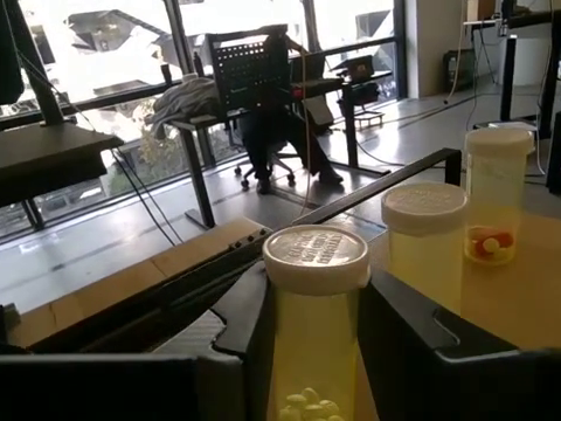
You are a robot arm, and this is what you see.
Operator: From the camera, how far is the yellow bottle at pixel x=311, y=339, in meters? Just the number.
Robot: 0.09
Operator: Range to the spot at x=188, y=222, in meters? Just the number.
Robot: 2.67
Operator: Estimate the camera's range to the spot at x=452, y=49. I need it in meters. Just the number.
Robot: 4.89
Operator: At what distance from the camera does the spot at x=180, y=166 appear, in meters? Just the number.
Robot: 3.52
Operator: distance from camera to the spot at x=26, y=257, in meters? Just the number.
Robot: 2.58
Operator: What is the distance between the yellow bottle at pixel x=311, y=339 and the spot at x=452, y=49, measured point to point, in meters? Just the number.
Robot: 5.70
